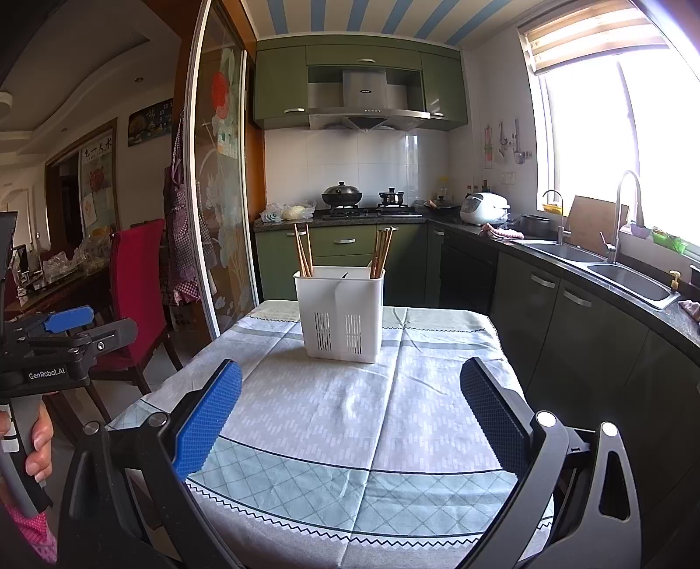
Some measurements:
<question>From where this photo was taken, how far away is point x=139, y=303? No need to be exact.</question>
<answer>approximately 0.9 m</answer>
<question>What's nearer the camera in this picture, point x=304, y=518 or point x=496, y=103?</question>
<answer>point x=304, y=518</answer>
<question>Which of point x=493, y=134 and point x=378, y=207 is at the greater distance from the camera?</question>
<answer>point x=378, y=207</answer>
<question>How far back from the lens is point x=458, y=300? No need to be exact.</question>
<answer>approximately 1.5 m</answer>
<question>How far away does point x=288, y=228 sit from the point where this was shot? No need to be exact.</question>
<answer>approximately 1.8 m</answer>
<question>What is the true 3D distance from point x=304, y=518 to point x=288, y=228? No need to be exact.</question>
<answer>approximately 1.8 m</answer>
